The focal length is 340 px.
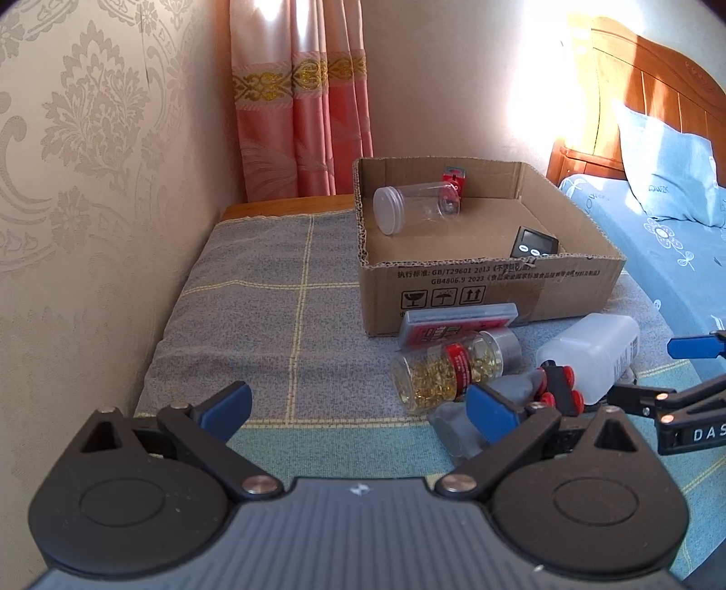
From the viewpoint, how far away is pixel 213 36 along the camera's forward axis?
0.355 m

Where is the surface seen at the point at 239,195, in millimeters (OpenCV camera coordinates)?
(-214, -195, 556)

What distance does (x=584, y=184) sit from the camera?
2.742 ft

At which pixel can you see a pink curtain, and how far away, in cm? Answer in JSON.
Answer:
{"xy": [300, 113], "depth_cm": 47.3}

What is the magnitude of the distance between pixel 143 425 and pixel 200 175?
41.8 cm

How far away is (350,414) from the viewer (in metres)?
0.235

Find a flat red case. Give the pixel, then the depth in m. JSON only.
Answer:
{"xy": [458, 325], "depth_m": 0.235}

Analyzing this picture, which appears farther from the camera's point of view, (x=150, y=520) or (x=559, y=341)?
(x=559, y=341)

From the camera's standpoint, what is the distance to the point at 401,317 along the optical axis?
26.9cm

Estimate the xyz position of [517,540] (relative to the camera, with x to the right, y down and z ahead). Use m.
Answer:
(0.026, 0.039, 0.041)

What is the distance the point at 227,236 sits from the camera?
40.4 cm

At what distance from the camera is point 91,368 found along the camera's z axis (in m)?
0.196

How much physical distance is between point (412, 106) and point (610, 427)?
1.111 meters

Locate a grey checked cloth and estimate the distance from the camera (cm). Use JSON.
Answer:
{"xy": [272, 289], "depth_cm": 33.0}

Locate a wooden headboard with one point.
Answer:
(658,91)

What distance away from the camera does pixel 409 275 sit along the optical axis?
0.239m

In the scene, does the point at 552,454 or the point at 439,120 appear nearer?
the point at 552,454

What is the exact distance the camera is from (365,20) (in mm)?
751

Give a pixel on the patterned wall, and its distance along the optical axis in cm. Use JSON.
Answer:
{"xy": [90, 180], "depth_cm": 19.0}

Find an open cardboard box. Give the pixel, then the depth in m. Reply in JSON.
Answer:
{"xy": [490, 282], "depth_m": 0.248}

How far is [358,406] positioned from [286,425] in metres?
0.054

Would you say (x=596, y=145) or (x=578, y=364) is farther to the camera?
(x=596, y=145)

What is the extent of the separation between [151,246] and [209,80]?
28.3 centimetres
